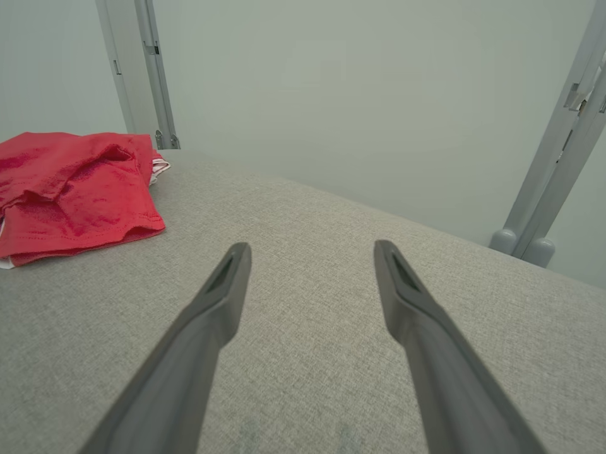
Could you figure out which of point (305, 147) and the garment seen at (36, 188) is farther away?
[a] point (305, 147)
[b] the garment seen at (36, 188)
a
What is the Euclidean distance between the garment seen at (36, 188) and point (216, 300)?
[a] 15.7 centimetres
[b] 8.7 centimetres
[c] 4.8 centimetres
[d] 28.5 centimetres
d
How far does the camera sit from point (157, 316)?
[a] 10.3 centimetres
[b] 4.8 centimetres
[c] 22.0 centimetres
c
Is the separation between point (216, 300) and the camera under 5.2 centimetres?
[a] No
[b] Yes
a
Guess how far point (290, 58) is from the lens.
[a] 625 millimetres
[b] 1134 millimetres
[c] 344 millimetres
a
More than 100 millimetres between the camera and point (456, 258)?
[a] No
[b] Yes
b
